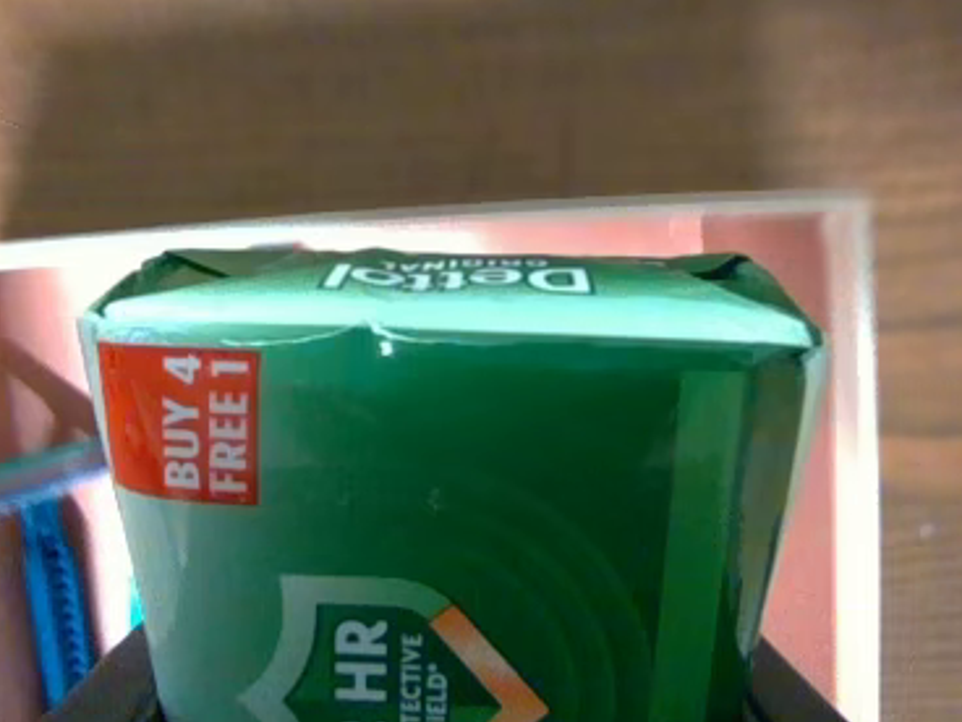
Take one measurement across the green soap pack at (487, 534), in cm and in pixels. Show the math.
Physical span ≈ 4.7 cm
Edge pixels: (129, 534), (780, 534)
Span in pixels = 780 - 129 = 651 px
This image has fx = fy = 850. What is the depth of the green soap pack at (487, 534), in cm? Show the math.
Distance = focal length · physical span / span in pixels = 850 · 4.7 / 651 = 6.1 cm
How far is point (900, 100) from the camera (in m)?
0.211
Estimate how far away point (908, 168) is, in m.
0.213
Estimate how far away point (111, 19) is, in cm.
21.4
